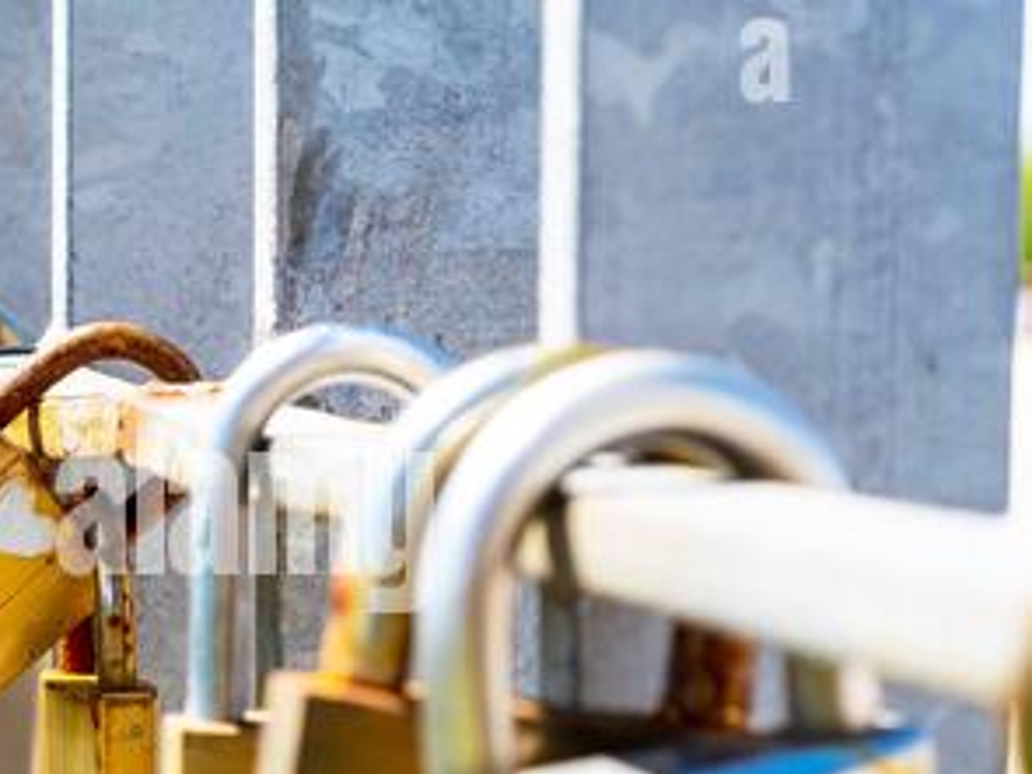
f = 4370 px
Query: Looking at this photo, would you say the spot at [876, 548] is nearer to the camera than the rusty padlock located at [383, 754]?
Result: yes
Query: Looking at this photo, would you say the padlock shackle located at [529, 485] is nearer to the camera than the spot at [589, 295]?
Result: yes
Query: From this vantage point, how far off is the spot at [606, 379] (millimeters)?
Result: 397 mm
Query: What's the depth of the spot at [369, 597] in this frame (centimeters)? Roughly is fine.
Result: 43 cm
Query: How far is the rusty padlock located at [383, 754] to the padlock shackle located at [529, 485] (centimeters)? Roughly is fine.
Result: 4 cm
